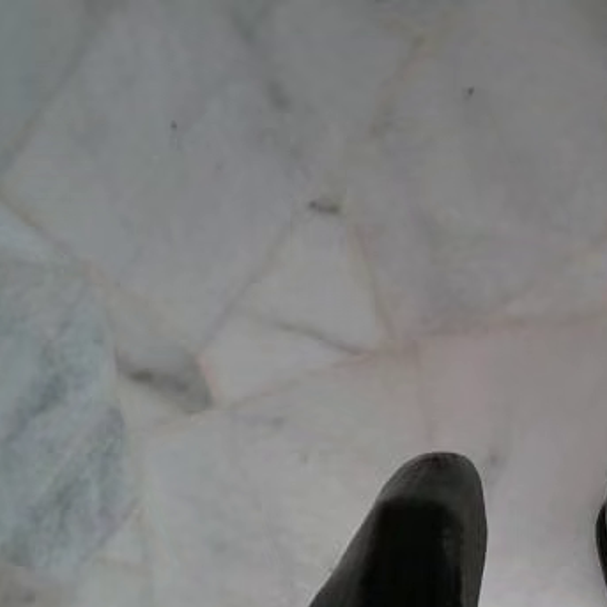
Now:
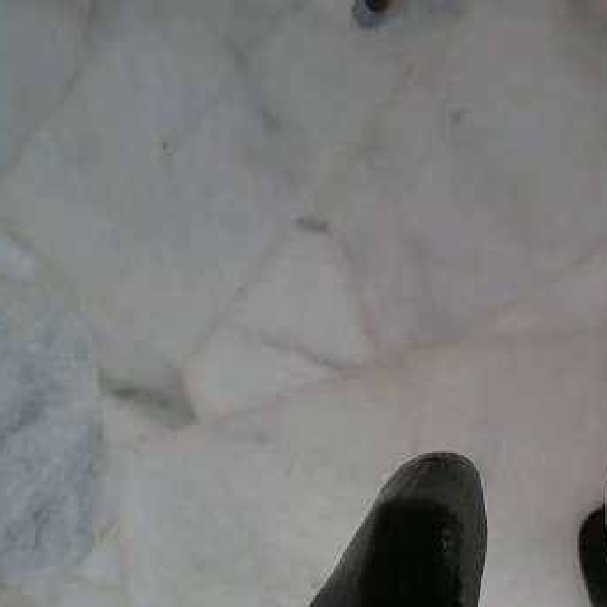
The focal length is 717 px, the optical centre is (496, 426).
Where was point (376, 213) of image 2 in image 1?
[387, 193]
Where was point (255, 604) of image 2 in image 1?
[274, 587]
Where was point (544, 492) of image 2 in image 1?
[558, 479]
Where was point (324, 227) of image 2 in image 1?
[336, 209]
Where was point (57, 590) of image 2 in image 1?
[82, 571]
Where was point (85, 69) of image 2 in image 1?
[92, 44]
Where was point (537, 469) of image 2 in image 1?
[551, 456]
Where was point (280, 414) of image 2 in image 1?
[295, 400]
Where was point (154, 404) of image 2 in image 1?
[171, 389]
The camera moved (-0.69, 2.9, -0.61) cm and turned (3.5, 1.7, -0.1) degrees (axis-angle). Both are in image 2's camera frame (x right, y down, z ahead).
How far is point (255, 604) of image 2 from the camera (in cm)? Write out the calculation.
Match in image 1: (274, 587)
Lens distortion: small
Corrected for the turn = (274, 587) rotated by (-3.5, -1.7, 0.1) degrees = (246, 635)
Shift in y = 635 - 604 = 31 px
Pixels from centre = 635 - 426 = 209 px
Depth = (focal length * move down - pixels from centre * move ahead) / shift = (717 * 2.9 - 209 * (-0.61)) / 31 = (2079.3 - (-127.49)) / 31 = 2206.79 / 31 = 71.2 cm
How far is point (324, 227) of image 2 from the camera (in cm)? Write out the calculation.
Match in image 1: (336, 209)
Lens distortion: small
Corrected for the turn = (336, 209) rotated by (-3.5, -1.7, 0.1) degrees = (317, 254)
Shift in y = 254 - 227 = 27 px
Pixels from centre = 254 - 426 = -172 px
Depth = (focal length * move down - pixels from centre * move ahead) / shift = (717 * 2.9 - (-172) * (-0.61)) / 27 = (2079.3 - 104.92) / 27 = 1974.38 / 27 = 73.1 cm
